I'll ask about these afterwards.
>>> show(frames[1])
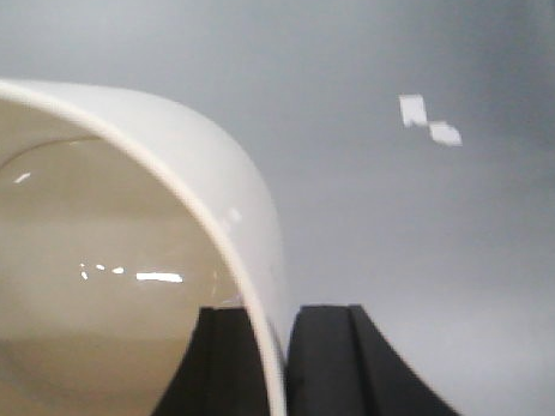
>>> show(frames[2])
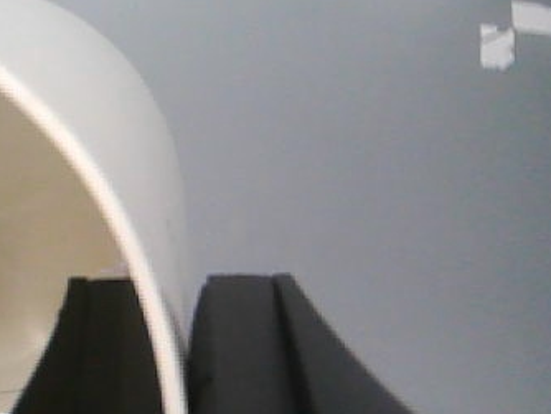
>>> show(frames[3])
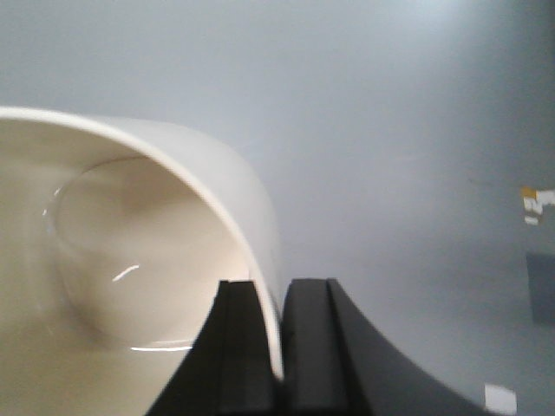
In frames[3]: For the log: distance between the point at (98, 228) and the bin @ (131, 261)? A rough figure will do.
About 0.02 metres, straight-line.
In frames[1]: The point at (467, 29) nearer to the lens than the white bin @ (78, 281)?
no
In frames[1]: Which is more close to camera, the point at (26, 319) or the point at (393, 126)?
Pretty sure it's the point at (26, 319).
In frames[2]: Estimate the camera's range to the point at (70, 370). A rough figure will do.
I'd estimate 0.09 metres.
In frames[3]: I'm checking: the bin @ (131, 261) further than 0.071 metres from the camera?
yes
